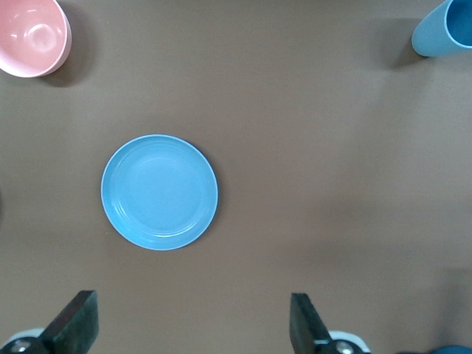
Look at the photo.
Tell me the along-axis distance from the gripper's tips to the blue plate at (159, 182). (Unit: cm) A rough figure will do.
In the pointing direction, the distance still to close between the jaws and the blue plate at (159, 182) is 41 cm.
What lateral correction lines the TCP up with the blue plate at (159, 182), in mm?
Lining my fingers up with the blue plate at (159, 182) takes a sideways move of 89 mm left.
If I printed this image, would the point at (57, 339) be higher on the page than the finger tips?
No.
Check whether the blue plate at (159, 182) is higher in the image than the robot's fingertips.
Yes.
